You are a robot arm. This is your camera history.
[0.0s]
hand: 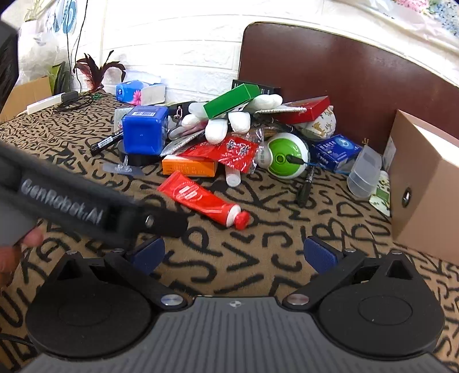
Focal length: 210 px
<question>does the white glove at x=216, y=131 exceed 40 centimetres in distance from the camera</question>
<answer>No.</answer>
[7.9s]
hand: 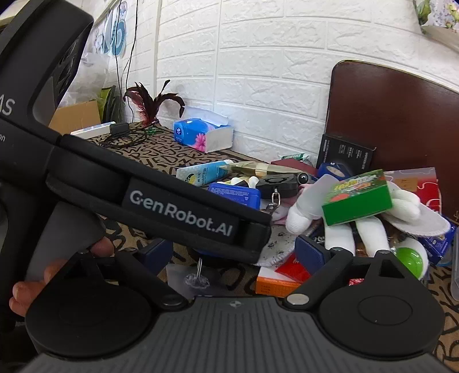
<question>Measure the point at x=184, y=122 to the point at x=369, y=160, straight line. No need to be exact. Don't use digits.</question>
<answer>Forty-five centimetres.</answer>
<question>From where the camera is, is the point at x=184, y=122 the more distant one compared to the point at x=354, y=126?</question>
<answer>Yes.</answer>
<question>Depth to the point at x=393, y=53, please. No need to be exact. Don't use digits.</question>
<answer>Twenty-five centimetres.</answer>
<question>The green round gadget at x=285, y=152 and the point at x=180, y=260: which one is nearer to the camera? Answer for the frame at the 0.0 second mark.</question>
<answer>The point at x=180, y=260.</answer>
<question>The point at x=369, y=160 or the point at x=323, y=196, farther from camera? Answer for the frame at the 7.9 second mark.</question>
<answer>The point at x=369, y=160.</answer>
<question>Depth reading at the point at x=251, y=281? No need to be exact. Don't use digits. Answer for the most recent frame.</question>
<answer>Twenty centimetres.</answer>
